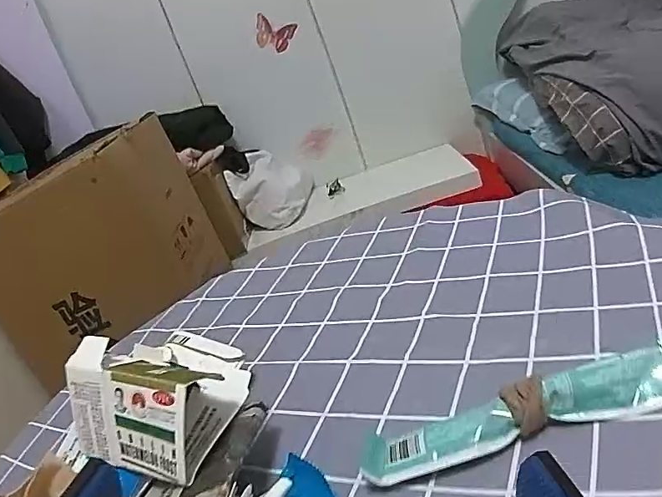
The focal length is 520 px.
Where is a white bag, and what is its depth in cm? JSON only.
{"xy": [272, 195], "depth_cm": 135.2}
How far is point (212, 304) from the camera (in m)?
0.414
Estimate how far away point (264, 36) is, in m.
1.327
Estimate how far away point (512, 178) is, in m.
1.309
